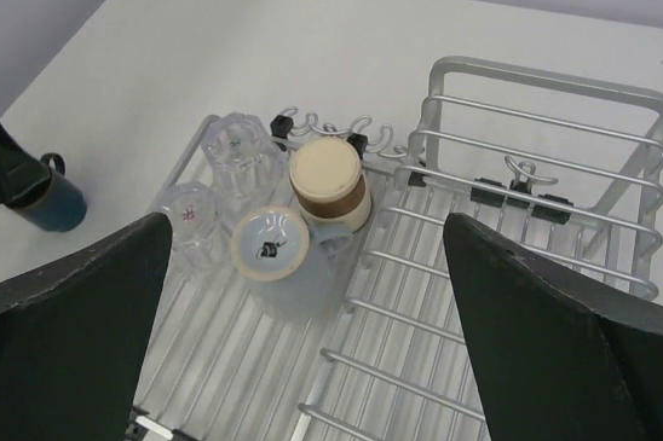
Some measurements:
fingertip-to-cup at (324, 172) lateral offset:
1.0 centimeters to the right.
fingertip-to-silver dish rack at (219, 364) lateral offset:
9.5 centimeters to the left.
forward reach from the gripper tips to the cup at (324, 172):
18.2 centimeters.
